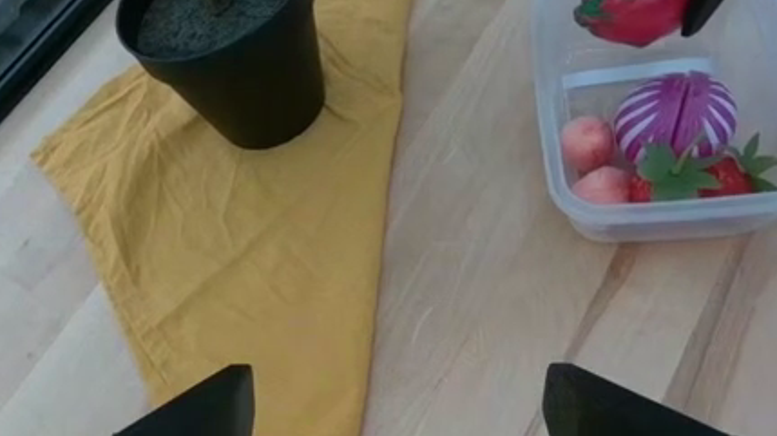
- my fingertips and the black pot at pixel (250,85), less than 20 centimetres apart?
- no
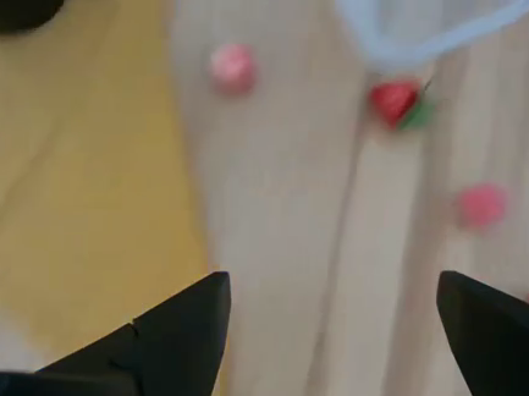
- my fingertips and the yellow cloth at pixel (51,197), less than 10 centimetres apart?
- no
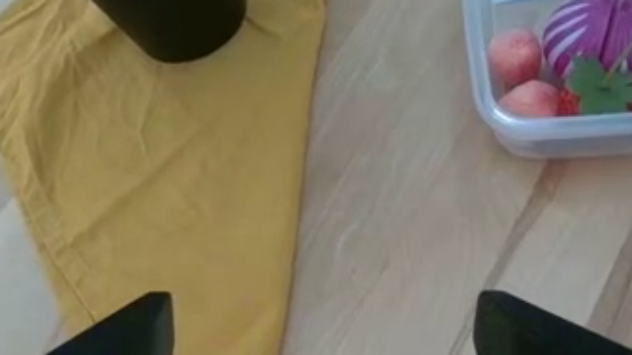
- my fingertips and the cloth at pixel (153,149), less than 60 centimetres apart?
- yes
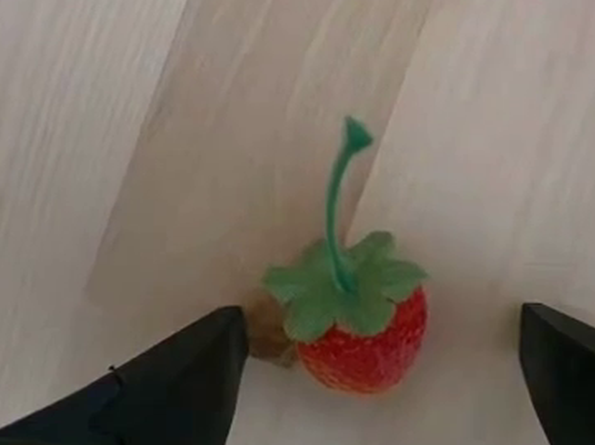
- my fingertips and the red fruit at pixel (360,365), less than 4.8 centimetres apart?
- yes
